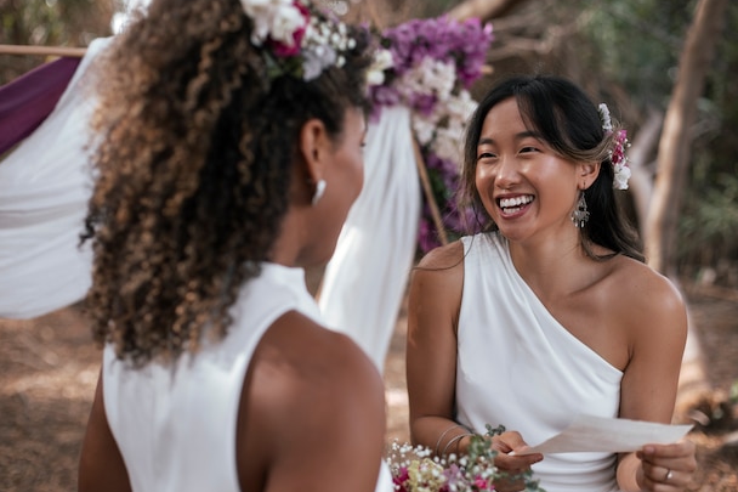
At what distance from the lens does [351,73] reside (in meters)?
1.32

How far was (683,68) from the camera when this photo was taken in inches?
225

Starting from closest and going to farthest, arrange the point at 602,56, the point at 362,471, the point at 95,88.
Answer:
the point at 362,471 < the point at 95,88 < the point at 602,56

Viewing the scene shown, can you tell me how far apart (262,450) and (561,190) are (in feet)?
4.29

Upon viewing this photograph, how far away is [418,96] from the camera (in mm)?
4329

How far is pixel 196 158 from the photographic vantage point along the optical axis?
46.5 inches

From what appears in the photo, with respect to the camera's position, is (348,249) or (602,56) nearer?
(348,249)

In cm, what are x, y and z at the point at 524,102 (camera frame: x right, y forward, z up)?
(42, 222, 38)

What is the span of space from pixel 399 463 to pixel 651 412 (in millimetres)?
723

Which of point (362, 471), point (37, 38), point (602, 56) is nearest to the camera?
point (362, 471)

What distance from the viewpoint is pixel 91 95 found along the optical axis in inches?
56.3

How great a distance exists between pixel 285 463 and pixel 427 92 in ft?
11.0

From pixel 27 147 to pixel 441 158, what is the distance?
205 centimetres

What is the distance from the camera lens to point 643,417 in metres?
2.14

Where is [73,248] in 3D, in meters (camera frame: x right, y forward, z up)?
(-1.28, 3.61, -0.01)

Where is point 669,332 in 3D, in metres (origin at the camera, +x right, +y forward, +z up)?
(0.77, 2.13, -0.22)

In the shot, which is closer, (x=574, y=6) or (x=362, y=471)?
(x=362, y=471)

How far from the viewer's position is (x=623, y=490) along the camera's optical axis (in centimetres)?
207

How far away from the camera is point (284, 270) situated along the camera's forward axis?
1.26m

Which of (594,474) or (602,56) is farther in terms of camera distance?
(602,56)

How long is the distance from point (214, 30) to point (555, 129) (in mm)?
1220

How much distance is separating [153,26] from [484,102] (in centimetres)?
126

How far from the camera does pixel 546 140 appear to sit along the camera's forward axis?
2177 mm
